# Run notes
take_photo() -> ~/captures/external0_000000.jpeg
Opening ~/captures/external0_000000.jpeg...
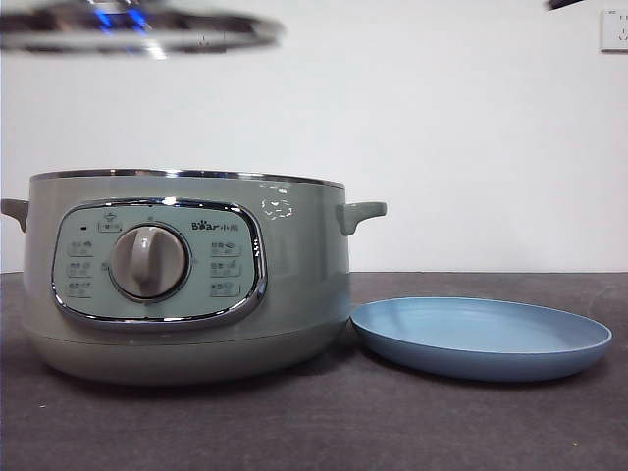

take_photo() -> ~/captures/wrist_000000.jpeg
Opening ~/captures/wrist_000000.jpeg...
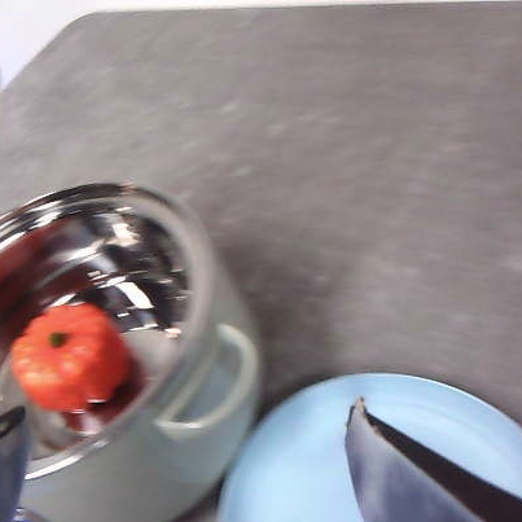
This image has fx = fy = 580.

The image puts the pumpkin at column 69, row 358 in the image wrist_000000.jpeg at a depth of 38.8cm.
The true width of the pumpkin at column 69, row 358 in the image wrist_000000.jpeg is 7.6cm.
